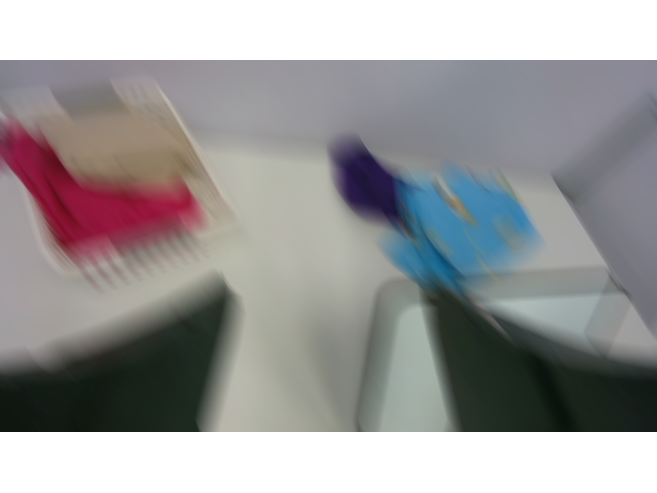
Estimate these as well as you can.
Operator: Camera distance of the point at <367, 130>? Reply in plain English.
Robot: Measured from the camera, the point at <367, 130> is 65.9 cm away.
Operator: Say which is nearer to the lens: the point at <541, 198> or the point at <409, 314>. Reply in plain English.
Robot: Checking the point at <541, 198> against the point at <409, 314>, the one with less depth is the point at <409, 314>.
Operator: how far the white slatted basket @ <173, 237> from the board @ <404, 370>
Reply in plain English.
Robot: The distance separating the white slatted basket @ <173, 237> and the board @ <404, 370> is roughly 31.0 cm.
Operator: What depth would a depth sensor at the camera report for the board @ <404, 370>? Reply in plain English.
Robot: The distance from the camera to the board @ <404, 370> is 34.1 cm.
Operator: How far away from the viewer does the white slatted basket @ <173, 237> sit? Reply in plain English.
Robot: From the viewpoint of this photo, the white slatted basket @ <173, 237> is 41.0 cm away.
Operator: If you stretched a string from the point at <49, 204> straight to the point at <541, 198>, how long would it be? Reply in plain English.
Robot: The direct distance between the point at <49, 204> and the point at <541, 198> works out to 91.5 cm.
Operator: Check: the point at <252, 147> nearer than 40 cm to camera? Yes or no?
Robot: no
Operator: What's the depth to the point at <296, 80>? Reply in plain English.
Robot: The scene depth at the point at <296, 80> is 56.0 cm.
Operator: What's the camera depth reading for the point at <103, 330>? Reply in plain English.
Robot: Relative to the camera, the point at <103, 330> sits at a depth of 40.3 cm.
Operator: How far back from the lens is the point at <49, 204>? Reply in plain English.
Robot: The picture puts the point at <49, 204> at a depth of 39.4 cm.
